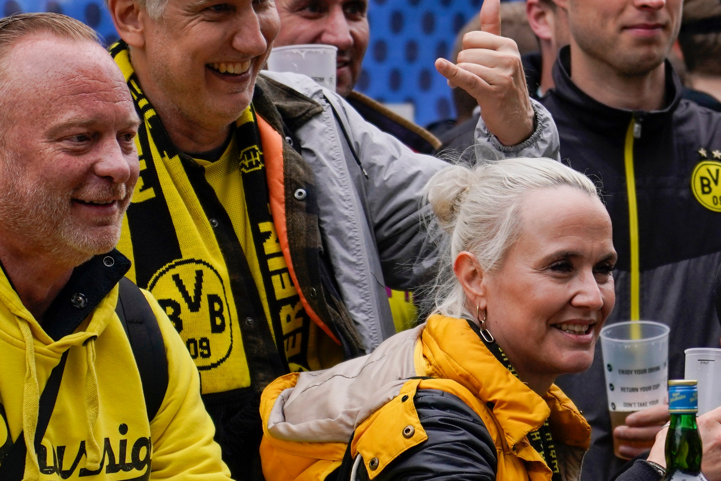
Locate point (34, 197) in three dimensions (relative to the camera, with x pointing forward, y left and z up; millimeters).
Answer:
(3488, 586, 78)

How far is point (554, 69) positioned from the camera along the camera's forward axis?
16.7 feet

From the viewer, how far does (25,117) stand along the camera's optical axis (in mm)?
3530

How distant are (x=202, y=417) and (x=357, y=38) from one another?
2101mm

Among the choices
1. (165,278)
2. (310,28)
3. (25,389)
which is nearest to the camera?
(25,389)

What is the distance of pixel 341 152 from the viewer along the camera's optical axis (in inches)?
174

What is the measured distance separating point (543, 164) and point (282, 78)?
939 millimetres

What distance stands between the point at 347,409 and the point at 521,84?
3.24 feet

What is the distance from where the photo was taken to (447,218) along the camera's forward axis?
4.01m

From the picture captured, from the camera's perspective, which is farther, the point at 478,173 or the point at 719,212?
the point at 719,212

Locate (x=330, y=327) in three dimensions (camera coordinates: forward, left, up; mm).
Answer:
(4177, 64, -188)

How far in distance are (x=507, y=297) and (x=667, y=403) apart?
371mm

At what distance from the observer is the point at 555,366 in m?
3.69

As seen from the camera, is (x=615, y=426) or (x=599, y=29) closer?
(x=615, y=426)

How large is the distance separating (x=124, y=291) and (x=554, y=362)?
835 mm

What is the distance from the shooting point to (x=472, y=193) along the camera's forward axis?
152 inches

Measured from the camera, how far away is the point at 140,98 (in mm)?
4235

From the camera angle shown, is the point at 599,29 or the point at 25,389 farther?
the point at 599,29

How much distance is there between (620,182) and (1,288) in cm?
183

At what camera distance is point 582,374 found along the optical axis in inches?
180

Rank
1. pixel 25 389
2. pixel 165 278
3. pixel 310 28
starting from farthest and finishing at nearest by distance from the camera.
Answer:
pixel 310 28, pixel 165 278, pixel 25 389

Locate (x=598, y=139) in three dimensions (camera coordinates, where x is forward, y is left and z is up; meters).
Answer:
(4.81, -0.60, 0.25)

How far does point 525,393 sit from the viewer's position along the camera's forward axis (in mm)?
3584
